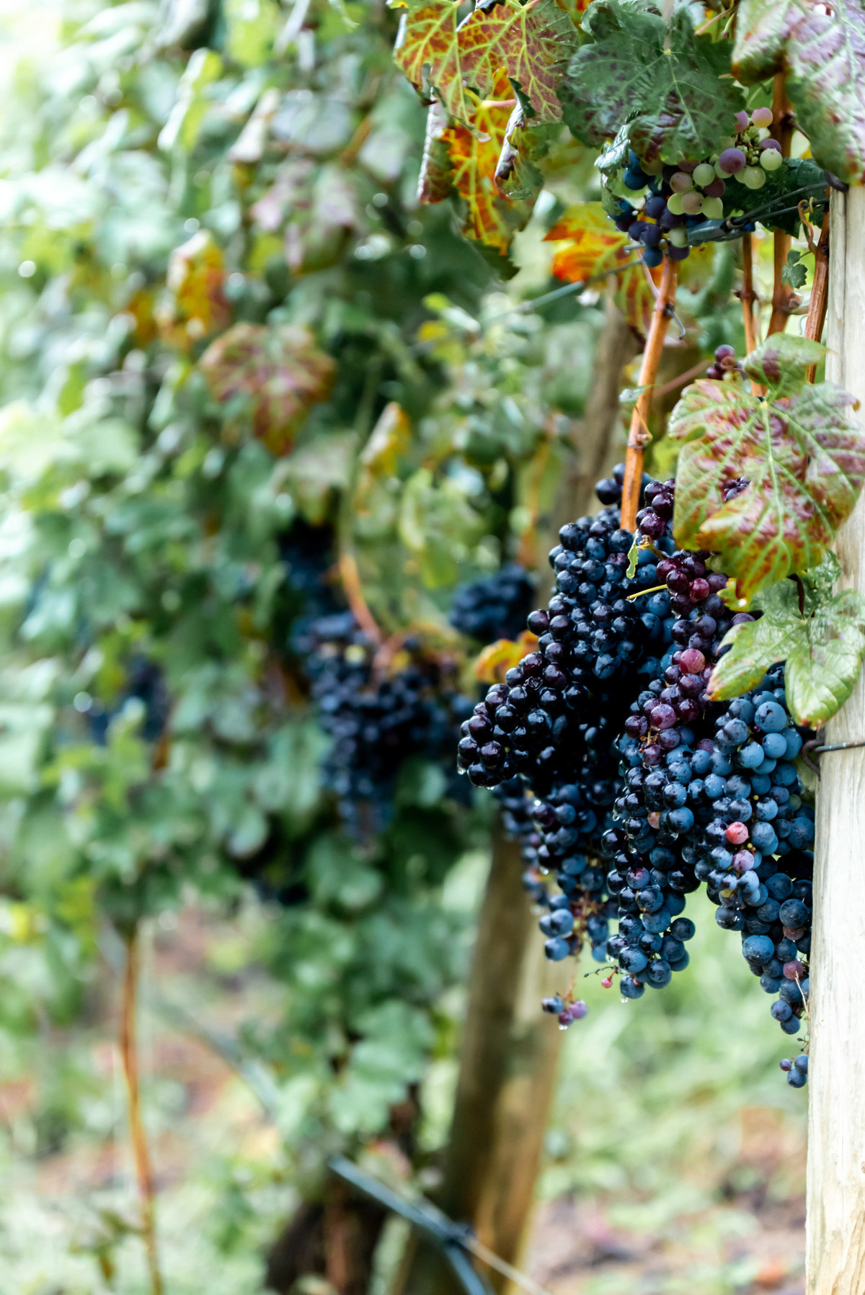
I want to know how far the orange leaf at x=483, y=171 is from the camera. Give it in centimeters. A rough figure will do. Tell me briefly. Looking through the camera, the orange leaf at x=483, y=171 is about 62 cm away.
